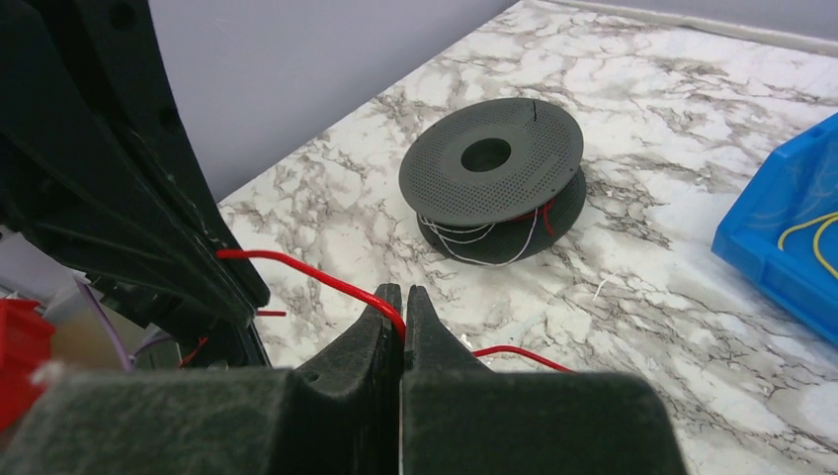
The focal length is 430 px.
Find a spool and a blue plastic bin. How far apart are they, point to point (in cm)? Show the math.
Spool: at (490, 173), depth ≈ 44.2 cm
Blue plastic bin: at (790, 195), depth ≈ 33.0 cm
Offset in the image plane ≈ 21.8 cm
Depth offset = 44.2 - 33.0 = 11.2 cm
Straight-line distance = sqrt(offset in the image plane^2 + depth offset^2) = sqrt(21.8^2 + 11.2^2) = 24.5 cm
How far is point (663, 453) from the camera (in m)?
0.030
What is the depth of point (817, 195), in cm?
35.0
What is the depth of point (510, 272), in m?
0.439
